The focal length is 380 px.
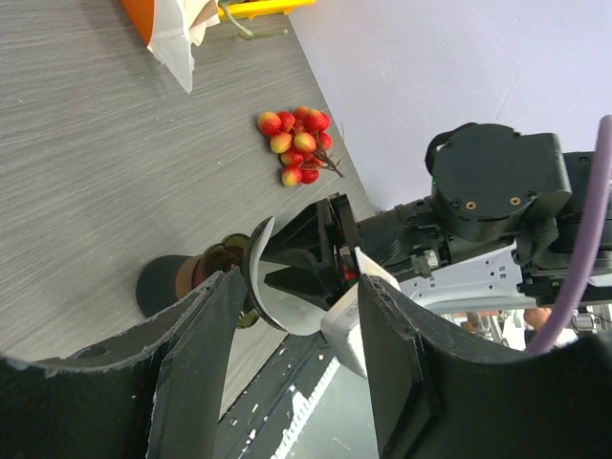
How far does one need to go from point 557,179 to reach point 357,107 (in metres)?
0.705

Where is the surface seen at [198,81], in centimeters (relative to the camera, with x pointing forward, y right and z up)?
(57.1, -16.6, 22.9)

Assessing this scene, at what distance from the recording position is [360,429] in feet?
2.320

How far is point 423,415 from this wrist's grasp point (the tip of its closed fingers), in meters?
0.082

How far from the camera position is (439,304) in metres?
0.736

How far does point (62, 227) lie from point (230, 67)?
0.387 meters

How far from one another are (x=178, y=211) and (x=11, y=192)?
0.595ft

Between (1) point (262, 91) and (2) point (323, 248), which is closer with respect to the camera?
(2) point (323, 248)

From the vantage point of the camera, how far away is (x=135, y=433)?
2.48 inches

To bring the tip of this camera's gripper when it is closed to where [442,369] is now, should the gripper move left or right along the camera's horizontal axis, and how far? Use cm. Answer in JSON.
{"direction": "right", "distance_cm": 2.6}

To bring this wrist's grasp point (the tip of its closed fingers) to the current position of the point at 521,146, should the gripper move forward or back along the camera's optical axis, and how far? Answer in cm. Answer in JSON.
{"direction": "forward", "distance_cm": 5.1}

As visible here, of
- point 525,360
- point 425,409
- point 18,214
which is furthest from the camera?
point 18,214

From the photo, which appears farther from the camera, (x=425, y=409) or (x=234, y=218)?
(x=234, y=218)

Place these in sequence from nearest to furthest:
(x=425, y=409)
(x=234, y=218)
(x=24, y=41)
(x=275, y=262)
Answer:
(x=425, y=409), (x=275, y=262), (x=24, y=41), (x=234, y=218)

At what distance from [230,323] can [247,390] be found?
0.437 m

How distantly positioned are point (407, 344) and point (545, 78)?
2.523ft

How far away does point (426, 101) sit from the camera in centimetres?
77.8

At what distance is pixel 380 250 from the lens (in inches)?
10.76

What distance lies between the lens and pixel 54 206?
1.280ft

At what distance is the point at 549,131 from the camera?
69.9 cm

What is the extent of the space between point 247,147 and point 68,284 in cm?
34.3

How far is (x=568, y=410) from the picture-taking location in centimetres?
3.9

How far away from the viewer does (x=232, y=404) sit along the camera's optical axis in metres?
0.507

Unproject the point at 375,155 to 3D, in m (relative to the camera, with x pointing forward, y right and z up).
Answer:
(0.882, 0.161, 0.179)

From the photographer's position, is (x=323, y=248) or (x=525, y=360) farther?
(x=323, y=248)

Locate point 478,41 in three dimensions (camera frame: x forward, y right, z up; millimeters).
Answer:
(688, 318, 352)

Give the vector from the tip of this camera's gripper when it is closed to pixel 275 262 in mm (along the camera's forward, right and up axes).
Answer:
(165, -22, -8)
